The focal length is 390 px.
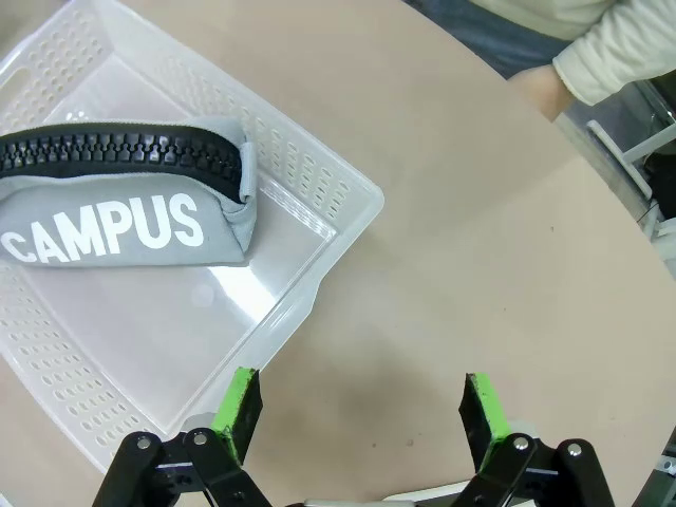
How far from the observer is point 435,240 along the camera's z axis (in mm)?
253

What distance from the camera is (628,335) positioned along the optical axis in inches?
9.42

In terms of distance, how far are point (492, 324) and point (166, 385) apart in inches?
8.68

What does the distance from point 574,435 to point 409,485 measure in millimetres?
131

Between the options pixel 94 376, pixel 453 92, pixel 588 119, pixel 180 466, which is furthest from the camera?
pixel 588 119

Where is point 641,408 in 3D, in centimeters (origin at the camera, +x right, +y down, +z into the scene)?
(25.7, 11.9, 22.9)

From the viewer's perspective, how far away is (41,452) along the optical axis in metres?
0.237

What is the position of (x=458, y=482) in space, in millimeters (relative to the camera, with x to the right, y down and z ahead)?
(87, 149, 227)

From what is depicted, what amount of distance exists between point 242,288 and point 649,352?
324mm

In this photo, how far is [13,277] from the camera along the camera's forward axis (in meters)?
0.213

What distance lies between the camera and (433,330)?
0.244 meters

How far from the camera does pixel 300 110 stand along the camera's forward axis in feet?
0.895

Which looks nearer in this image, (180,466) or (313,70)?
(180,466)

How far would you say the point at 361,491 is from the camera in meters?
0.229

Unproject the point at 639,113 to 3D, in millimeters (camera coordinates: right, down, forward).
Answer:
(1245, -616, 1111)

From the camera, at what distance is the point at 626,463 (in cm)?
22.3

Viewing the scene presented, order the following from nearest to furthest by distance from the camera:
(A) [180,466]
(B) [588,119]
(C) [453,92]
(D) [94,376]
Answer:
(A) [180,466] → (D) [94,376] → (C) [453,92] → (B) [588,119]

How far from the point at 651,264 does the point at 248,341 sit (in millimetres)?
324

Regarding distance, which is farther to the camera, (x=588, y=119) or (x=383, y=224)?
(x=588, y=119)

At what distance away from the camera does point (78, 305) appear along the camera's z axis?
0.231 m

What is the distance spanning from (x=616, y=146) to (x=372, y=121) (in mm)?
1287

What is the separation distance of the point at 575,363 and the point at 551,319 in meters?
0.040

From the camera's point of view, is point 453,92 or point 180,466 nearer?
point 180,466
